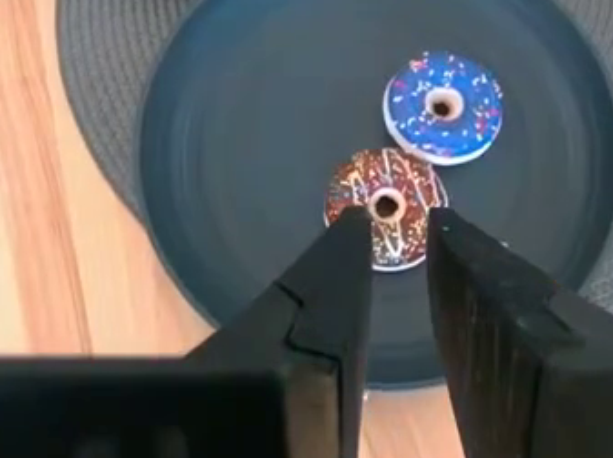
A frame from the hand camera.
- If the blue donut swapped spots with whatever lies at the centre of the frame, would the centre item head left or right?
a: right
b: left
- a
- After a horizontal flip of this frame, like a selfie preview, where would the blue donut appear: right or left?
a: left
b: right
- a
